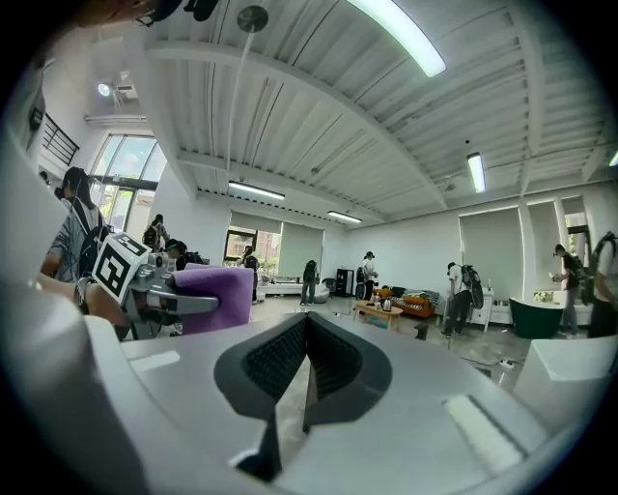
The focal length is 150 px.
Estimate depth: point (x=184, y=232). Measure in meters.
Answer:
3.467 meters
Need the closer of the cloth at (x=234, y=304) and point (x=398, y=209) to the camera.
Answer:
The cloth at (x=234, y=304)
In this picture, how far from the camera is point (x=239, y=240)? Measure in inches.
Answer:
174.9 inches
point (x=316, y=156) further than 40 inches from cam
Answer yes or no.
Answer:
Yes
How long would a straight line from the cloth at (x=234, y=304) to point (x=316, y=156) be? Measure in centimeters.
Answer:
249.2 centimeters
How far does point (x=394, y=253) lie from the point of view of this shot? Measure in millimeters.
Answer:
4153 millimeters
